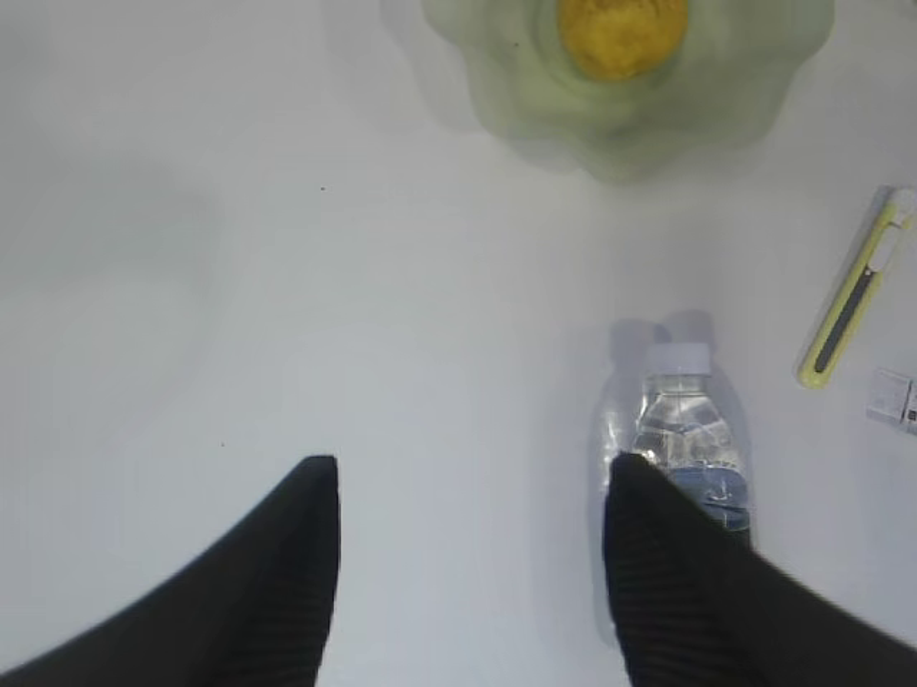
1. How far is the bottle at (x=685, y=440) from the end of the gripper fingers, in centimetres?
27.4 cm
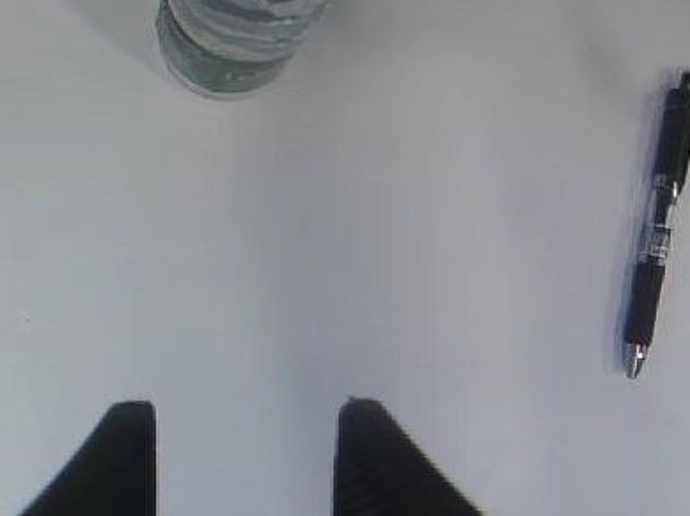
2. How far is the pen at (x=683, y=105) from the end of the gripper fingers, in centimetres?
37.8 cm
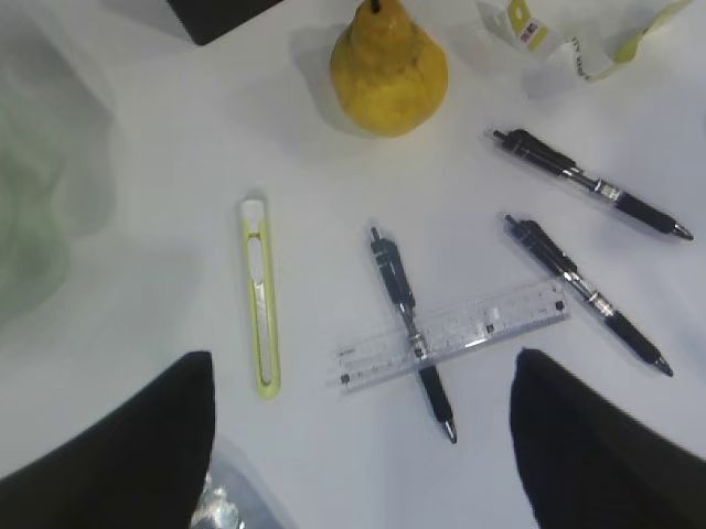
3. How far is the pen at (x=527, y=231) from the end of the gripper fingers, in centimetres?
26.5 cm
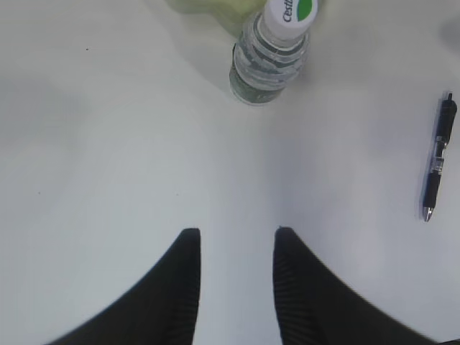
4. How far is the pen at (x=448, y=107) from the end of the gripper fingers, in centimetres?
38.6 cm
